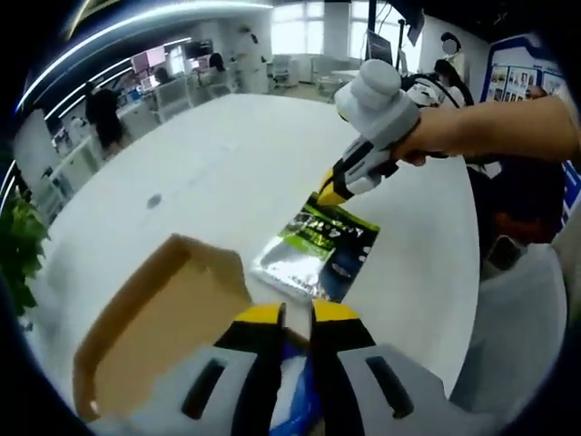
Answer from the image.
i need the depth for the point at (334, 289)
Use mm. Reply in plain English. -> Depth: 213 mm.
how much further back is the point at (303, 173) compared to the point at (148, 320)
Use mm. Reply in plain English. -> 202 mm behind.
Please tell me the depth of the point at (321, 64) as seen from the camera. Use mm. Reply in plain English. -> That's 3410 mm.
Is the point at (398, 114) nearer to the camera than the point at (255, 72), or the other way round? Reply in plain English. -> Looks like the point at (398, 114).
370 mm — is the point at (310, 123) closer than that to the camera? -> no
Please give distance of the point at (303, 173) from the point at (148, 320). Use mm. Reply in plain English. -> The distance is about 349 mm.
